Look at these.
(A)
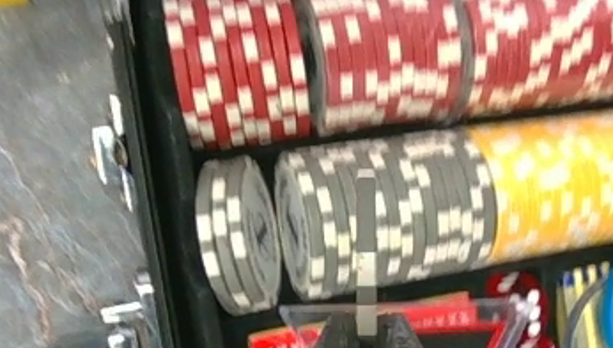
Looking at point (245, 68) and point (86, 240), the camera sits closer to point (245, 68).
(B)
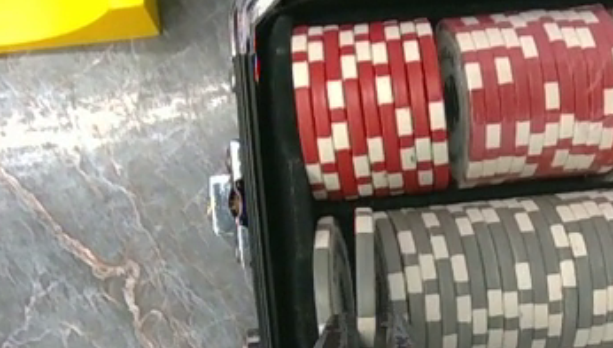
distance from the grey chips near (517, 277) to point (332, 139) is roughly 4.9 cm
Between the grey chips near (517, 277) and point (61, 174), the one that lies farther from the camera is point (61, 174).
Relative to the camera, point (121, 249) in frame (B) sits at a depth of 20.3 cm.
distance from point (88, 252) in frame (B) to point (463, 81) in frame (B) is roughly 10.6 cm
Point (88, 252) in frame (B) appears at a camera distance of 20.3 cm.
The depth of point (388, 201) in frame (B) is 18.1 cm.
